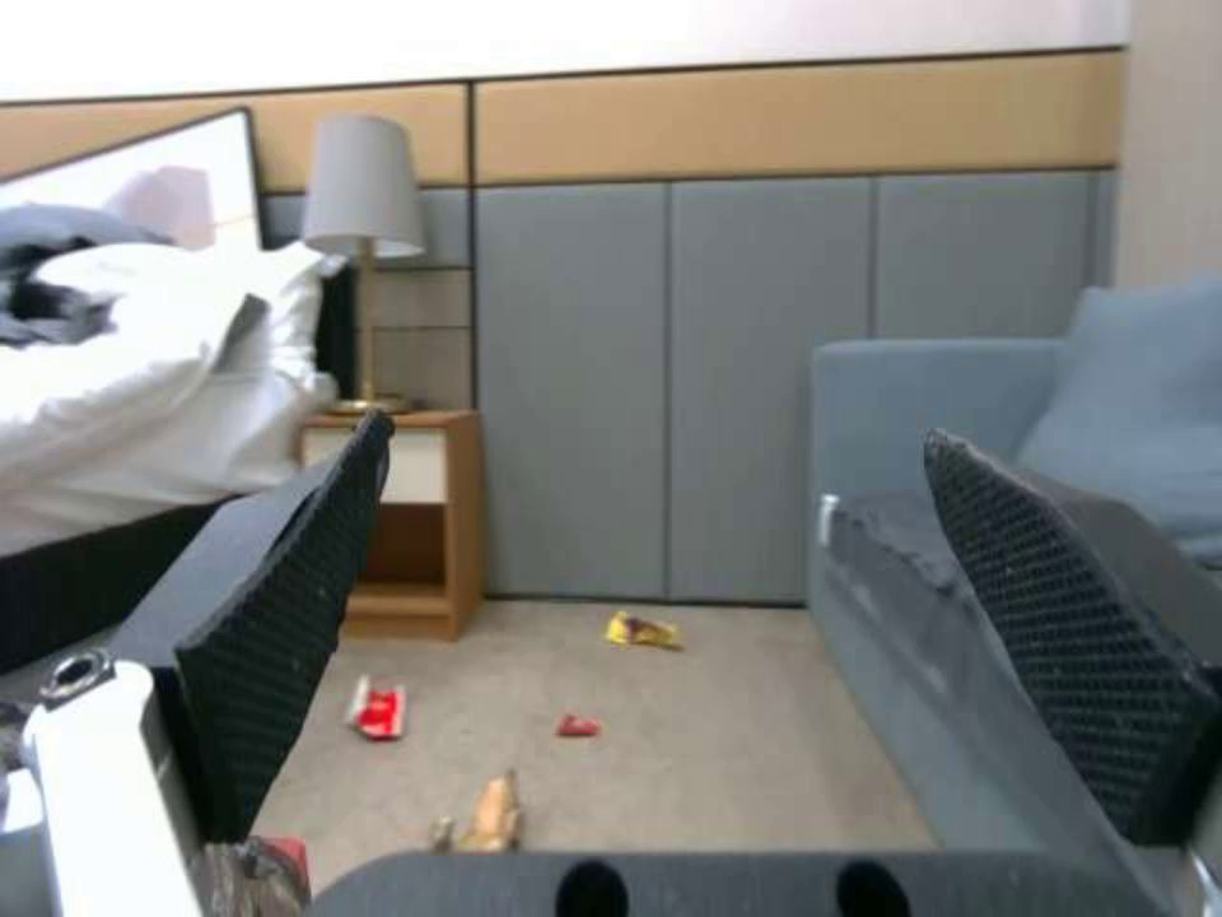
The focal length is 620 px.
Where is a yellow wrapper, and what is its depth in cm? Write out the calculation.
Pixel: (625, 628)
Edges: (608, 624), (679, 642)
Apparent size = sqrt((679 - 608)**2 + (642 - 624)**2) = 73 px
True size ~ 18.0 cm
Depth = focal length * true size / apparent size = 620 * 18.0 / 73 = 152.9 cm
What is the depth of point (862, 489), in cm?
143.4
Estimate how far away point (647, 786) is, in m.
0.971
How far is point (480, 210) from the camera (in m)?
1.676
